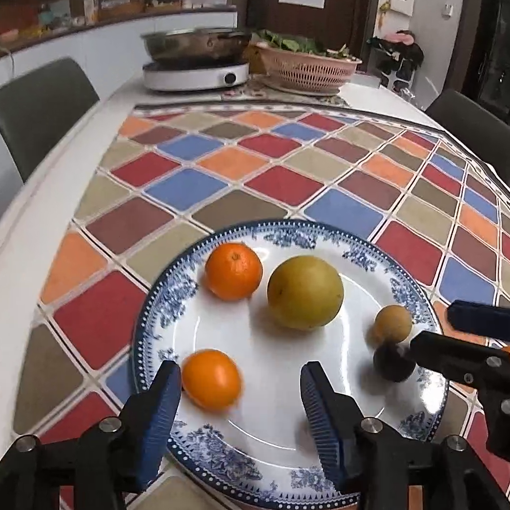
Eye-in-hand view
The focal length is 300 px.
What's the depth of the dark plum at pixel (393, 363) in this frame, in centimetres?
16.2 centimetres
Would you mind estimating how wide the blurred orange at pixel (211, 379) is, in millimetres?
32 millimetres
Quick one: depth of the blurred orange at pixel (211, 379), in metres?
0.155 metres
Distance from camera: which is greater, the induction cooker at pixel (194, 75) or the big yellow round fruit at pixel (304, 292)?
the induction cooker
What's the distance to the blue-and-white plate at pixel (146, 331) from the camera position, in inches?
7.3 inches
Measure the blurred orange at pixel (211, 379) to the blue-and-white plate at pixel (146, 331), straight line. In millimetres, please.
58 millimetres
